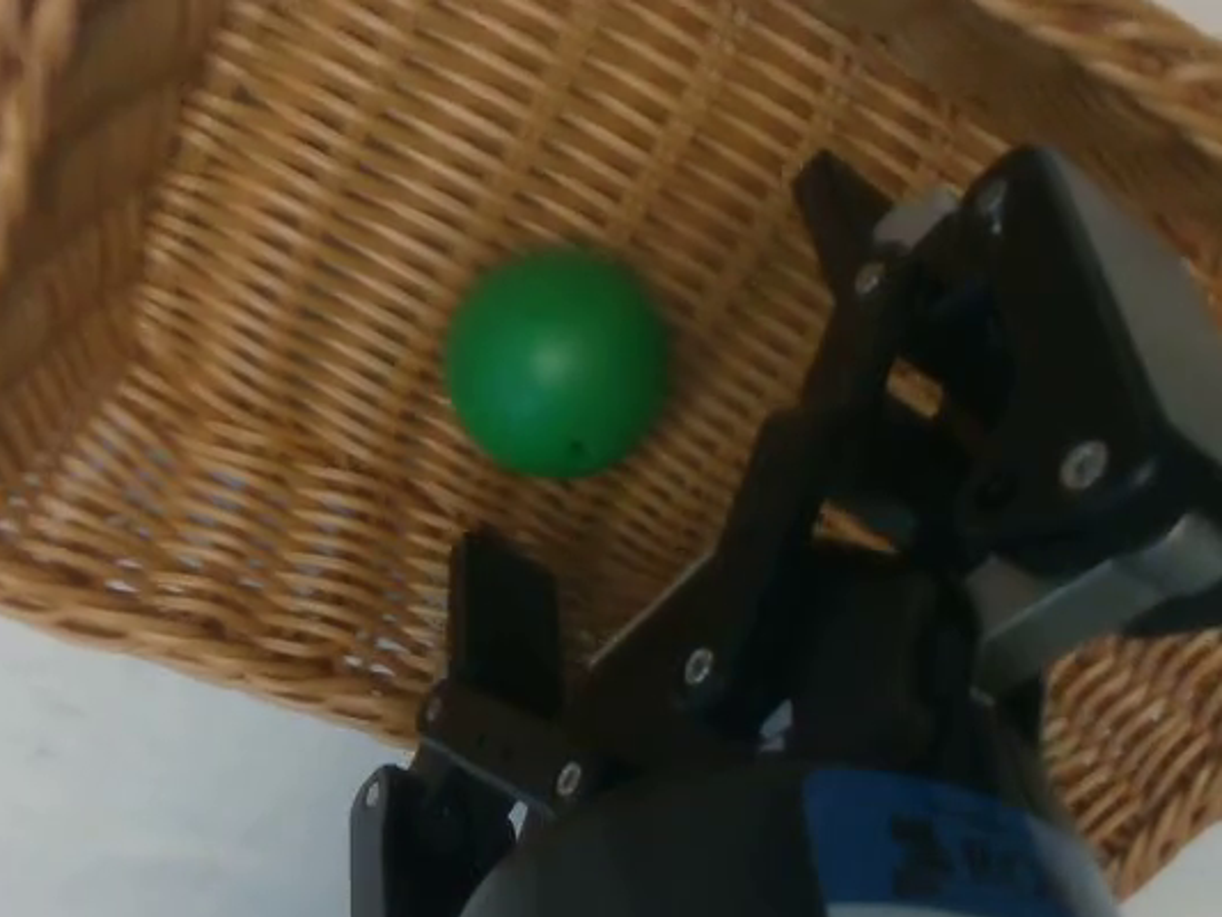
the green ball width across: 4.3 cm.
